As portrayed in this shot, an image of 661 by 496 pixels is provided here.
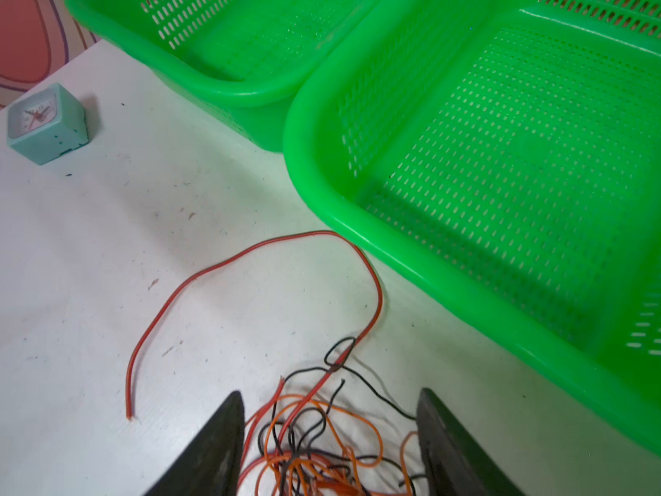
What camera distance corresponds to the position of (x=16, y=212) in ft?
0.897

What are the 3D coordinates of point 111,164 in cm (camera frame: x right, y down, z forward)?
(-22.8, -8.2, 28.5)

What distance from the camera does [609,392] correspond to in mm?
100

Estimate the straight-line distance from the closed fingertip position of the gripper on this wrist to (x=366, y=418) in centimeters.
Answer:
11.2

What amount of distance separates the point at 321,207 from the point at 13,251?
1.049 ft

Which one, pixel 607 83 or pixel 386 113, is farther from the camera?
pixel 607 83

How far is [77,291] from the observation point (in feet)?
0.778

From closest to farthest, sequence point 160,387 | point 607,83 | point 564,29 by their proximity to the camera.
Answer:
1. point 160,387
2. point 607,83
3. point 564,29

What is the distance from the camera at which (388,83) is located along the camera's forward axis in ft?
0.689

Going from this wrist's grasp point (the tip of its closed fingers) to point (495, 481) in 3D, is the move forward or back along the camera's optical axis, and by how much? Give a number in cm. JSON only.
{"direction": "back", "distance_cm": 3.6}

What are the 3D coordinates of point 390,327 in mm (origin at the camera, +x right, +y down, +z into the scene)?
(43, 55, 206)

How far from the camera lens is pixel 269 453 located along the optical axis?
0.184 meters

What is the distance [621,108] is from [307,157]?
0.295m

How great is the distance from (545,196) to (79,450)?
39.3 centimetres

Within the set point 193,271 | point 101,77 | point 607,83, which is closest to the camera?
point 193,271

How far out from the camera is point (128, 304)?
22.9 centimetres

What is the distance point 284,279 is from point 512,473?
0.622ft

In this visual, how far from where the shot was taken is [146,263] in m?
0.241

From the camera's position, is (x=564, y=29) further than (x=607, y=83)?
Yes

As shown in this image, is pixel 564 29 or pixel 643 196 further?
pixel 564 29

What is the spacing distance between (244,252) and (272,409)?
0.116 meters

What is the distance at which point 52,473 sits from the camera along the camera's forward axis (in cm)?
19.0

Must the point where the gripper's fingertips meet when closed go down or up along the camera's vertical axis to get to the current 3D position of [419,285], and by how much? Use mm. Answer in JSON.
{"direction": "up", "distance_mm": 35}

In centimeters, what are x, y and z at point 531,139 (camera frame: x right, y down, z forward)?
(17.6, -9.0, 24.6)

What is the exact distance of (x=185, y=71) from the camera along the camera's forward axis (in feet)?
0.589

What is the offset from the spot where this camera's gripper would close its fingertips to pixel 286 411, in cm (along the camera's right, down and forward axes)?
(-2.8, 5.6, 9.8)

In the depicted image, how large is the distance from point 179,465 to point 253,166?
24.0 cm
